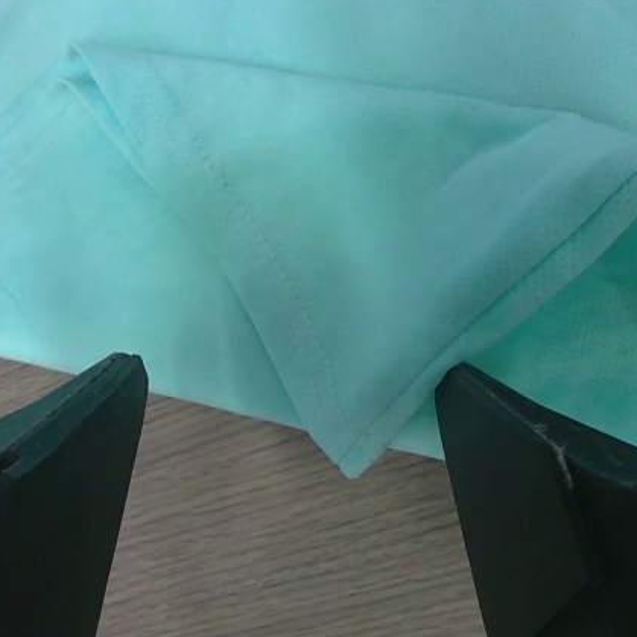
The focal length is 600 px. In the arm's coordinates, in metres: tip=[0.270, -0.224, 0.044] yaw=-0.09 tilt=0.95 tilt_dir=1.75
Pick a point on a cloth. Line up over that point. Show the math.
Cloth: pixel (309, 171)
Where the gripper would land: (319, 367)
Error right in the image ≈ -0.004 m
Error up in the image ≈ 0.058 m
Image right, in the arm's axes = (cos(yaw), sin(yaw)) = (cos(-0.09), sin(-0.09)) = (0.996, -0.090)
Image up, in the arm's axes = (-sin(yaw), cos(yaw)) = (0.090, 0.996)
Move = error right × image right + error up × image up = -0.004 × (0.996, -0.090) + 0.058 × (0.090, 0.996) = (0.001, 0.058) m
Target = tip + move = (0.270, -0.224) + (0.001, 0.058) = (0.271, -0.166) m
Distance to move = √(0.001² + 0.058²) = 0.058 m
Lined up before the move (within 0.02 m)? 0.058 ≥ 0.02, so no
